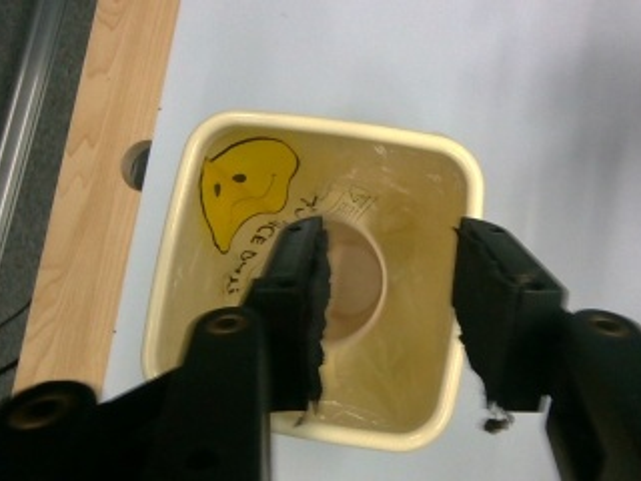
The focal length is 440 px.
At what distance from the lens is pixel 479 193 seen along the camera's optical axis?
0.690 ft

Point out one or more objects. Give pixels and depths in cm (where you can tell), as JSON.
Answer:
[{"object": "yellow smiley", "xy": [247, 185], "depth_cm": 27.1}, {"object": "round beige disc", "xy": [357, 279]}]

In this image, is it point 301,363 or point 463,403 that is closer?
point 301,363

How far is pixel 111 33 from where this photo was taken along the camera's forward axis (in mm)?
448

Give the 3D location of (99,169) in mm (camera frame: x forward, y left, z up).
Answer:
(432, 212, 68)

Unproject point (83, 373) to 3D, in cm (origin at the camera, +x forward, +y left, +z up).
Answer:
(40.9, 21.5, -12.1)

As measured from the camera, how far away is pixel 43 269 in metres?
0.428

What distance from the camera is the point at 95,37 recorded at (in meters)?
0.451

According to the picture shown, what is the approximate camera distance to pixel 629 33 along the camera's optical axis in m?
0.348

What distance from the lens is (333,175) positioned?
0.950 feet

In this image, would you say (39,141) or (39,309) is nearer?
(39,309)

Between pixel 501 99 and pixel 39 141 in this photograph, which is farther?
pixel 39 141

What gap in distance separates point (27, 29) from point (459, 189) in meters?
1.414

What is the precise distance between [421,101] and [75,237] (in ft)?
1.132

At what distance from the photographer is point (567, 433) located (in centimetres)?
6.7

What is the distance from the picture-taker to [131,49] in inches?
17.39

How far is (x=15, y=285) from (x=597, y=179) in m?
1.270

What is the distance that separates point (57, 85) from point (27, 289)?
0.533 m
